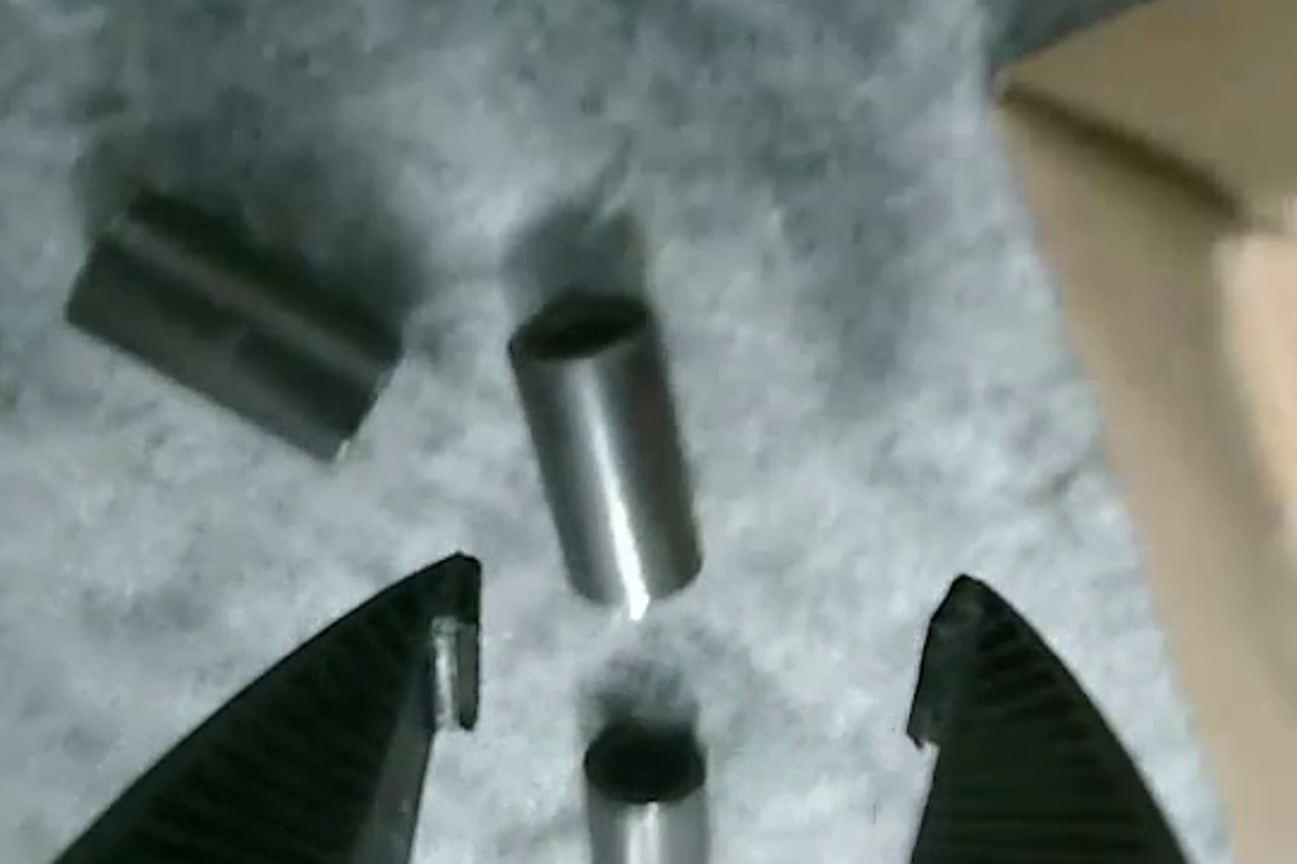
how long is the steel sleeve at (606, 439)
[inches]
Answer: 1.5 in.
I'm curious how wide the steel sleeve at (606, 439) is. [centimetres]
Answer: 1.7 cm.
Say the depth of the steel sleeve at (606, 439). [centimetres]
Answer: 12.2 cm.
